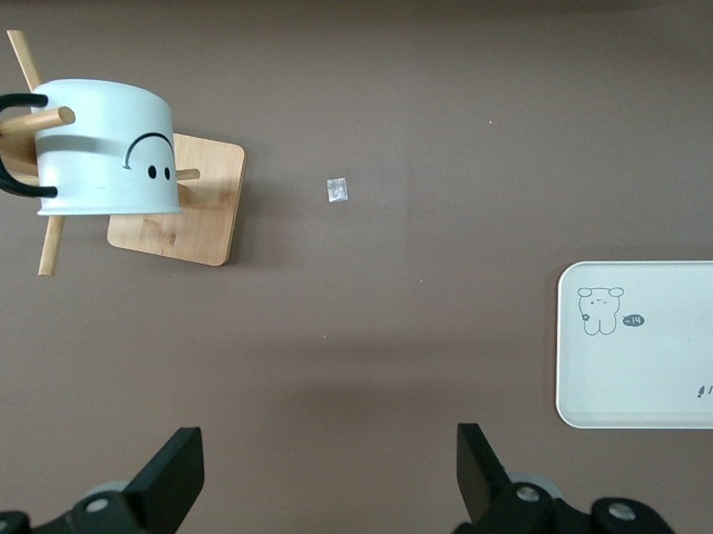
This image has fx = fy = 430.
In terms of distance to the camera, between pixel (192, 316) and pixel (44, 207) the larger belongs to pixel (192, 316).
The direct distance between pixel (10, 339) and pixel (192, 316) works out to 25.4 cm.
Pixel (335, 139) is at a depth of 56.3 cm.
